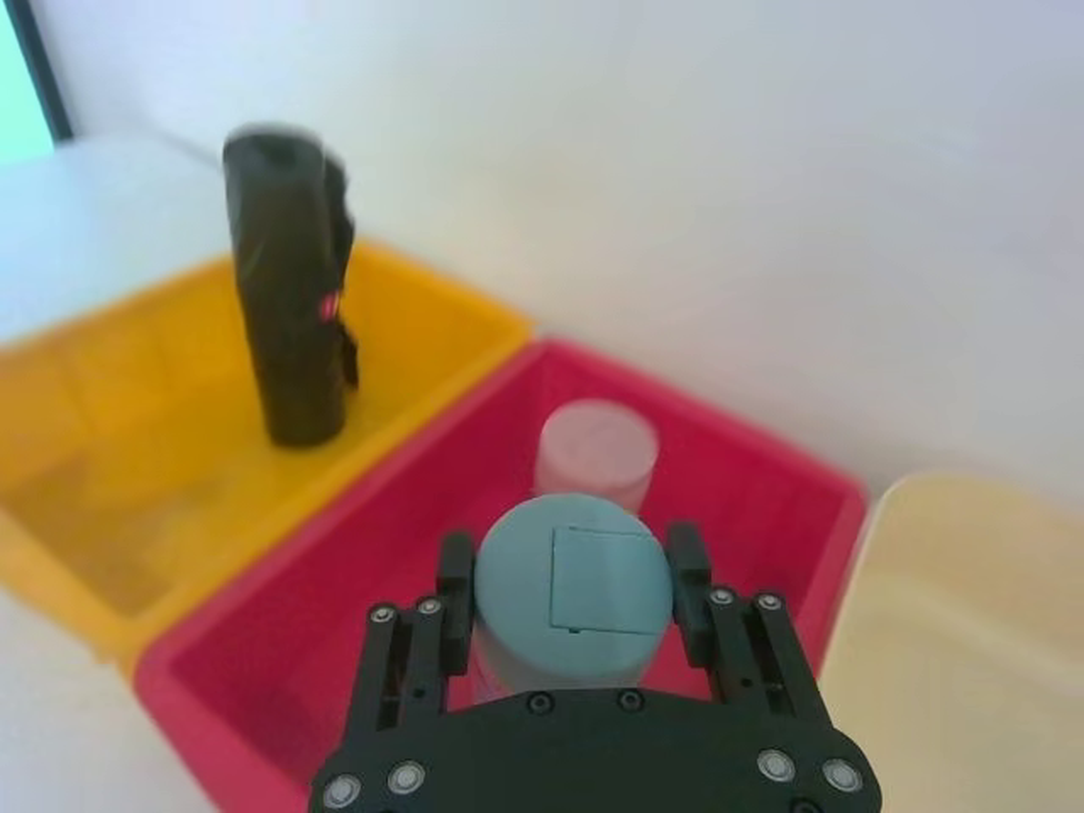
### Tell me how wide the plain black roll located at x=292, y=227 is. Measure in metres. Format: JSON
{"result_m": 0.046}

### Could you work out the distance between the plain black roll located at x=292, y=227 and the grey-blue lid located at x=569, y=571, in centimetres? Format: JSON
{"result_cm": 19.5}

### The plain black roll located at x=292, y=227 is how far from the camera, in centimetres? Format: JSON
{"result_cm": 27.1}

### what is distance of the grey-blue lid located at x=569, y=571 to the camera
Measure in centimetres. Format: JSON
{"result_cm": 15.5}

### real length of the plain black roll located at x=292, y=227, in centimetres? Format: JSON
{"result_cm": 15.8}

